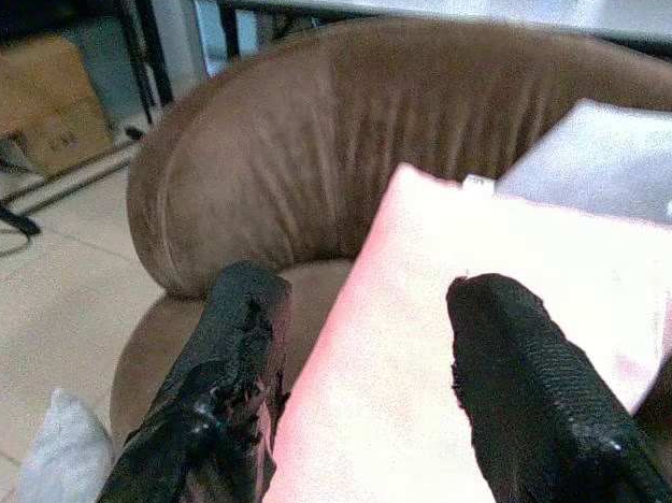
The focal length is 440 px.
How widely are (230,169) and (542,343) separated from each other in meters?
0.591

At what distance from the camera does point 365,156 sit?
66.0 centimetres

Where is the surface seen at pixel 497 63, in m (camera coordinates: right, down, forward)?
(0.224, -0.260, 0.600)

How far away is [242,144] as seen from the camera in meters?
0.620

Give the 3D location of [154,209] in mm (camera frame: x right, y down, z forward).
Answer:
(-244, -57, 589)

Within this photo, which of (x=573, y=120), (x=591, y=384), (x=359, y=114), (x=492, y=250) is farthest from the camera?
(x=359, y=114)

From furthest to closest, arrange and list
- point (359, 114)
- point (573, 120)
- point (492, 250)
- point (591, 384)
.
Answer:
point (359, 114) > point (573, 120) > point (492, 250) > point (591, 384)

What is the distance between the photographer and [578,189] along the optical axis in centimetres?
45.1

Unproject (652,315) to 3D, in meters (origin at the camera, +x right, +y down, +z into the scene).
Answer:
(0.228, 0.046, 0.314)

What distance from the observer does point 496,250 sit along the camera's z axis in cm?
35.6

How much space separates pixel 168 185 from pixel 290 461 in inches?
15.35

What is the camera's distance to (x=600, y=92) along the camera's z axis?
55.6cm

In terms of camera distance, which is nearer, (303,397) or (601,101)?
(303,397)

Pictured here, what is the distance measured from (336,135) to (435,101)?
0.152 meters

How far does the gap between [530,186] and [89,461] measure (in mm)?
606

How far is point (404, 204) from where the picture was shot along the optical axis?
1.389 ft

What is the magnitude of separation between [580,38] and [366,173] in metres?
0.346

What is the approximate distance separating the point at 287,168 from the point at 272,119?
2.85 inches

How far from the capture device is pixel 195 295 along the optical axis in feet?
2.166

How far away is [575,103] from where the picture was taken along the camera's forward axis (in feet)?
1.849

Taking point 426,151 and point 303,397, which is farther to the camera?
point 426,151

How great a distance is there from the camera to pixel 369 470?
34.0 cm
